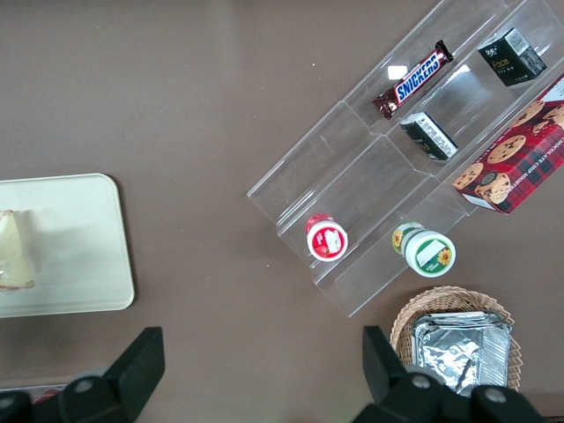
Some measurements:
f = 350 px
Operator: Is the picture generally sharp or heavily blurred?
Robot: Generally sharp
Operator: What is the distance between the camera and the tray at pixel (x=79, y=256)? A rough figure will do. Tell me briefly.
Robot: That's 65 centimeters.
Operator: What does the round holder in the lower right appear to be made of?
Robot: It appears to be made of woven wicker or a similar natural fibre.
Operator: Point (x=349, y=49) is how far from the camera? A rough figure will do. Tell me briefly.
Robot: About 57 centimeters from the camera.
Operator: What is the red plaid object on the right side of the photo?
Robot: A box of cookies
